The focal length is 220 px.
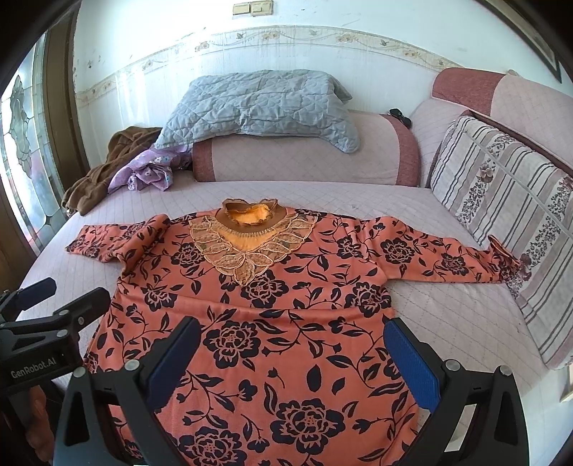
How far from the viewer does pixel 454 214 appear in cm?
53.6

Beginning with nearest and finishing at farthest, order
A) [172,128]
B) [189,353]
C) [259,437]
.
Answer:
[189,353], [259,437], [172,128]

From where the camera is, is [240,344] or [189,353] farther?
[240,344]

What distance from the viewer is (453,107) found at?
1.671 feet

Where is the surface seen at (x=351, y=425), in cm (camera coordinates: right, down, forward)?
(6.9, 19.6, 18.5)

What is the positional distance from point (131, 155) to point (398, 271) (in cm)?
97.1

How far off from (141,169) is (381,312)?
0.773 metres

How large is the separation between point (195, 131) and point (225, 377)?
653 millimetres

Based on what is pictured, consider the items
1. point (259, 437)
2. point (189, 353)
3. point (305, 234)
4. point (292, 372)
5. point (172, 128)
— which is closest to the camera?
point (189, 353)

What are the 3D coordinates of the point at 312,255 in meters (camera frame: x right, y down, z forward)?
(0.042, 0.008, 0.400)

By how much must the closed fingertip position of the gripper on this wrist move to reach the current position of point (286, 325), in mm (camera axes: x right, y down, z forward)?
(-5, 61, 153)

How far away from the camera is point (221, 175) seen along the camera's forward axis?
684 millimetres

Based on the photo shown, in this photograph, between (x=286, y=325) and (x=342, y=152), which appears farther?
(x=342, y=152)

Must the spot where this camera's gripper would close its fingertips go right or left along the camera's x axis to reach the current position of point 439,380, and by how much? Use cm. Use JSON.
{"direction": "right", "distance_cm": 5.3}

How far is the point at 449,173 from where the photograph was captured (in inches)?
21.05

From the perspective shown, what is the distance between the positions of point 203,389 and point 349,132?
0.692 meters

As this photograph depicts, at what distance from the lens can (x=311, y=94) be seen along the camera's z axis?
0.539m

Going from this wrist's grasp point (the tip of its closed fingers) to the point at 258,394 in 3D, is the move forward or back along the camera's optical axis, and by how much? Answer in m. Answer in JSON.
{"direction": "forward", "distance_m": 0.083}

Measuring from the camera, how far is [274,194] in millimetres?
575

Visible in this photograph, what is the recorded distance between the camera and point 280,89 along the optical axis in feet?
1.827

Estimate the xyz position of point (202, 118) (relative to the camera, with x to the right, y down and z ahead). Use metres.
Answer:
(-0.263, -0.403, 0.543)

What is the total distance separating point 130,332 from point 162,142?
0.600 meters

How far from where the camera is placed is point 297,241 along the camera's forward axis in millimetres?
429

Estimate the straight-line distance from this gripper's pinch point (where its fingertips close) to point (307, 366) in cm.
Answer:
15.2

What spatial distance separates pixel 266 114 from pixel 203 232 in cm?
37.4

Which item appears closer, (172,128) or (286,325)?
(286,325)

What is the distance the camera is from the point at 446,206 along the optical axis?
574 millimetres
